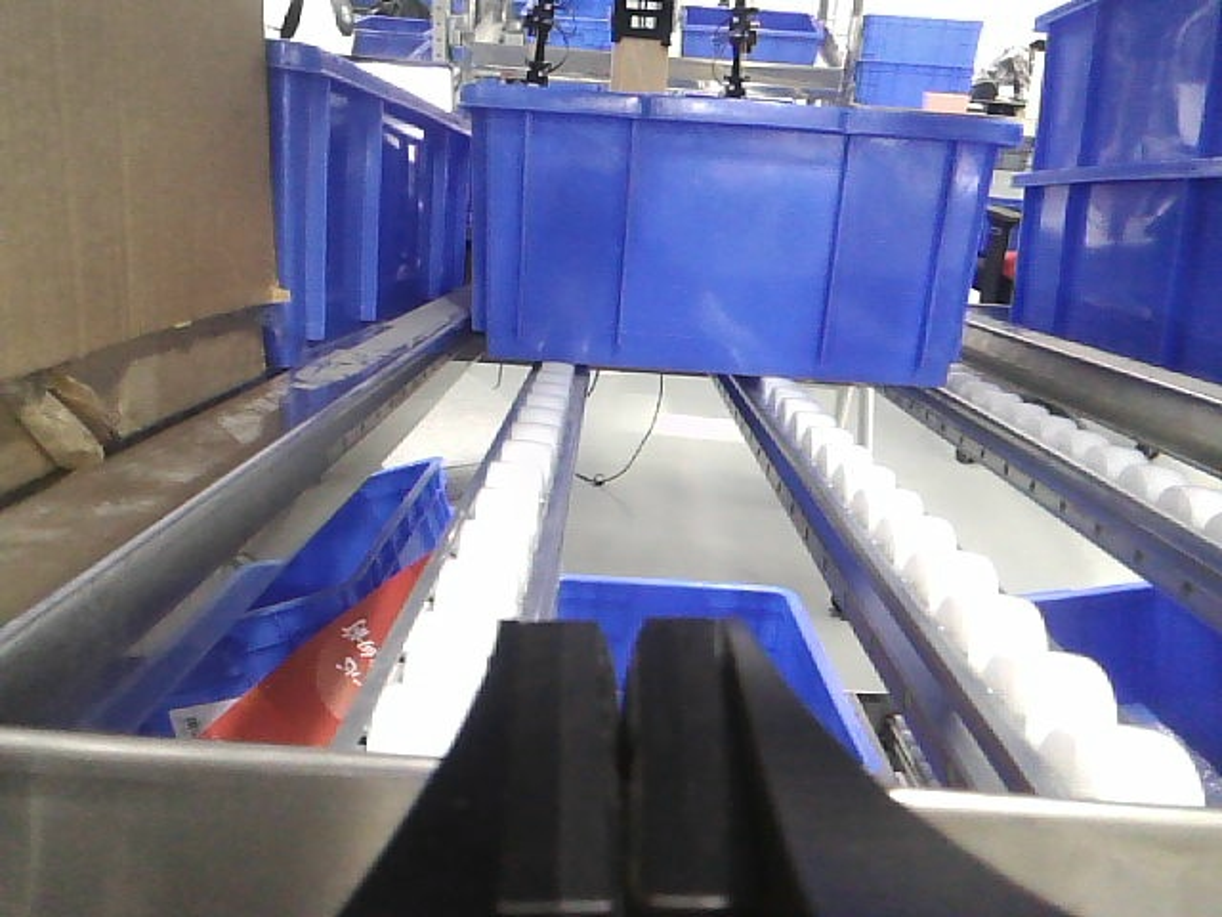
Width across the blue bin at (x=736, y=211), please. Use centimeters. I'd say 18.5 centimeters.
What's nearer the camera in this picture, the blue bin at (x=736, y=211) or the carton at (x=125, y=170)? The carton is closer to the camera.
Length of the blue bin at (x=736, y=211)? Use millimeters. I'd put the blue bin at (x=736, y=211) at 339 millimeters.
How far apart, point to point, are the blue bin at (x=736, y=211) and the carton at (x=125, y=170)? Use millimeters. ~376 millimeters
